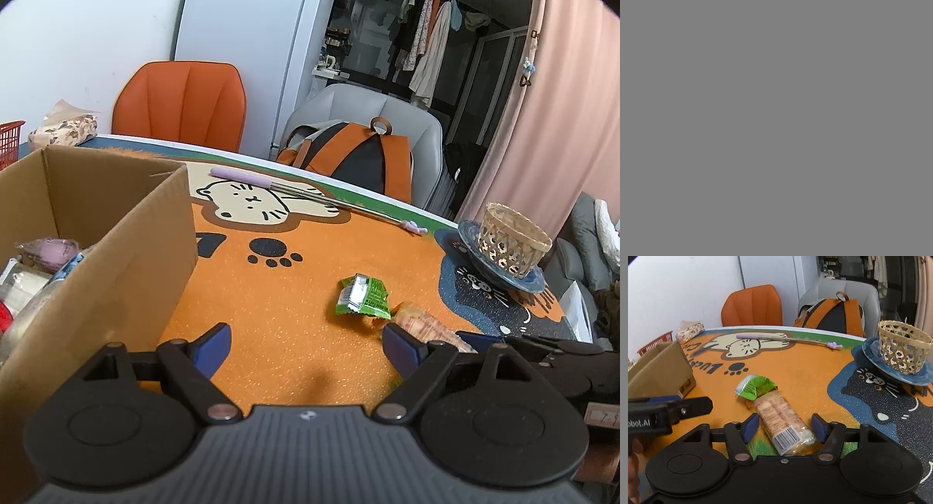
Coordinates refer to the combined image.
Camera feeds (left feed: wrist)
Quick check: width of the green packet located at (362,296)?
approximately 3.8 centimeters

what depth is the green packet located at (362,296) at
approximately 21.8 centimeters

